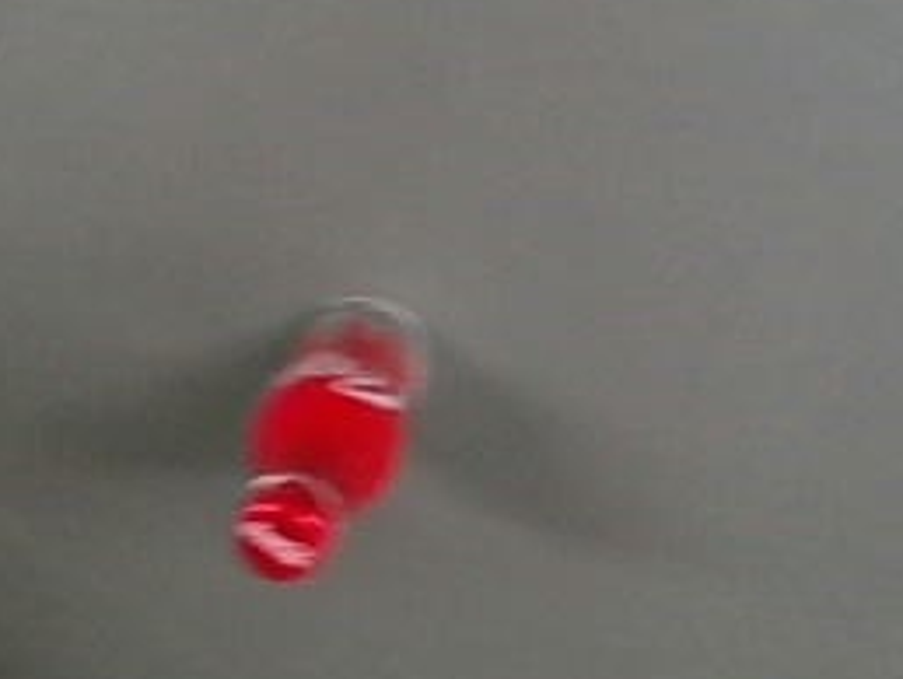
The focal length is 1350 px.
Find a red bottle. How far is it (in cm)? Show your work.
Location: (330, 421)
Edge pixels: (252, 415), (398, 464)
Span in pixels = √((398 - 252)² + (464 - 415)²) = 154 px
Real span ≈ 5.3 cm
Depth = focal length · real span / span in pixels = 1350 · 5.3 / 154 = 46.5 cm
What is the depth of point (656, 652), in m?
0.609
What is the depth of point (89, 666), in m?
0.628
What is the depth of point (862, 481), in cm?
58.3
